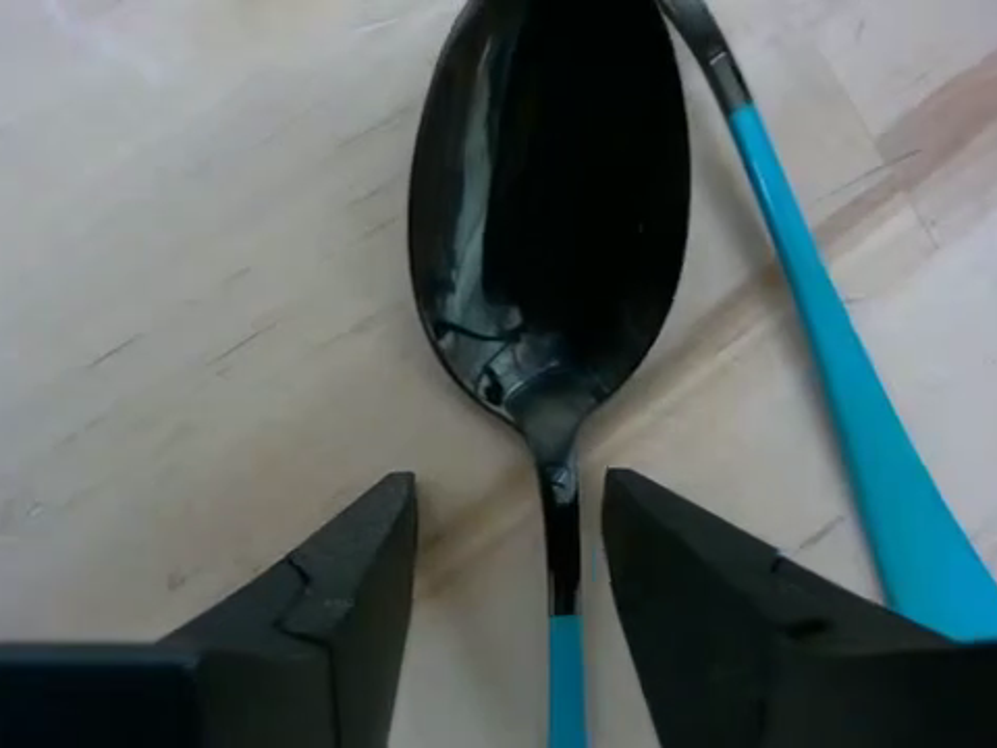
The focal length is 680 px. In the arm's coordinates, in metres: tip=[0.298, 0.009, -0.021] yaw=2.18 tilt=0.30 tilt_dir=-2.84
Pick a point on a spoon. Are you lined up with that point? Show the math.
Spoon: pixel (551, 173)
Spot straight below the gripper: (510, 498)
Gap right in the image ≈ 0.002 m
Gap up in the image ≈ 0.049 m
Image right, in the arm's axes = (cos(yaw), sin(yaw)) = (cos(2.18), sin(2.18)) = (-0.572, 0.820)
Image up, in the arm's axes = (-sin(yaw), cos(yaw)) = (-0.820, -0.572)
Move = gap right × image right + gap up × image up = 0.002 × (-0.572, 0.820) + 0.049 × (-0.820, -0.572) = (-0.041, -0.026) m
Goal = tip + move = (0.298, 0.009) + (-0.041, -0.026) = (0.257, -0.017) m
Length of the move = √((-0.041)² + (-0.026)²) = 0.049 m
Lined up (within 0.02 m)? 0.049 ≥ 0.02, so no
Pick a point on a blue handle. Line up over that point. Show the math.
Blue handle: pixel (944, 591)
Spot straight below the gripper: (510, 498)
Gap right in the image ≈ 0.070 m
Gap up in the image ≈ -0.016 m
Image right, in the arm's axes = (cos(yaw), sin(yaw)) = (cos(2.18), sin(2.18)) = (-0.572, 0.820)
Image up, in the arm's axes = (-sin(yaw), cos(yaw)) = (-0.820, -0.572)
Move = gap right × image right + gap up × image up = 0.070 × (-0.572, 0.820) + (-0.016) × (-0.820, -0.572) = (-0.027, 0.067) m
Goal = tip + move = (0.298, 0.009) + (-0.027, 0.067) = (0.271, 0.076) m
Length of the move = √((-0.027)² + 0.067²) = 0.072 m
Lined up already (within 0.02 m)? 0.072 ≥ 0.02, so no
